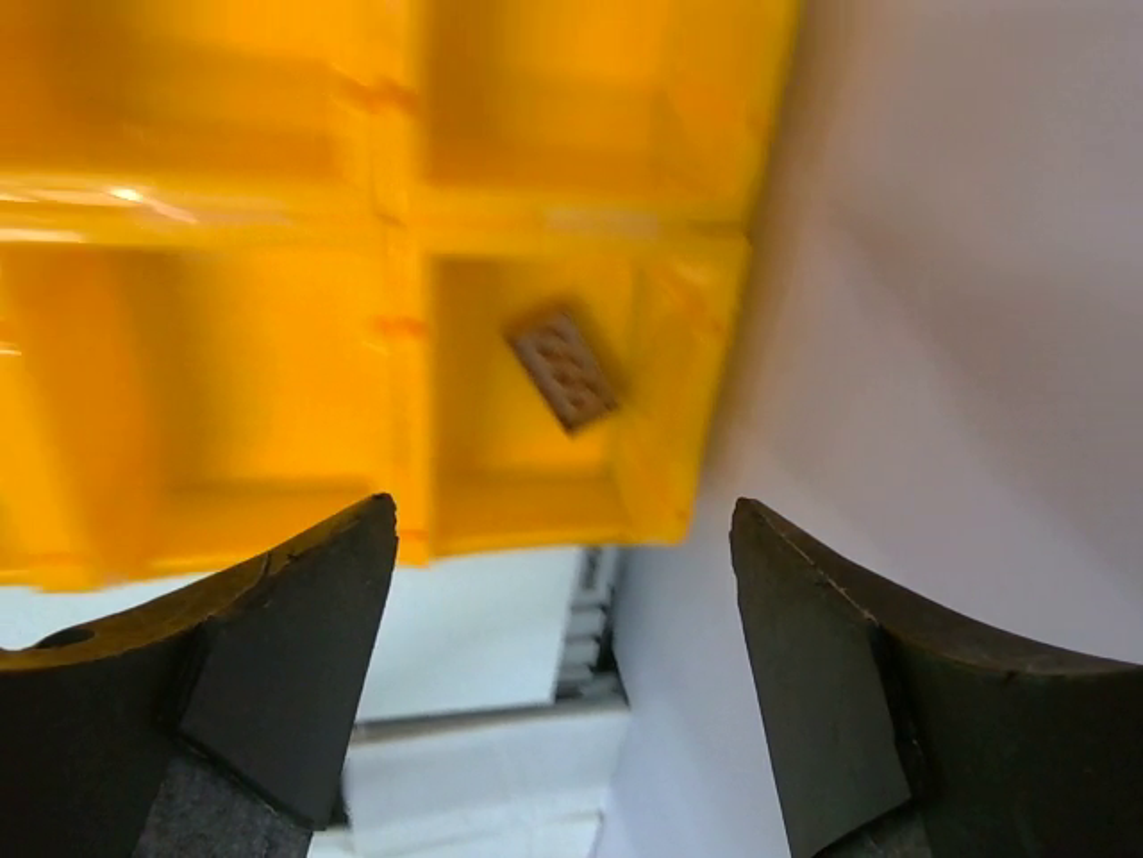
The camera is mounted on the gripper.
Prompt: Is the breadth of the brown brick smaller than 0.02 metres? (Y/N)
Response: N

Prompt: From the camera, how far is the brown brick? Round it.
Response: approx. 0.33 metres

Prompt: Actual length of the brown brick, please. Round it.
Response: approx. 0.06 metres

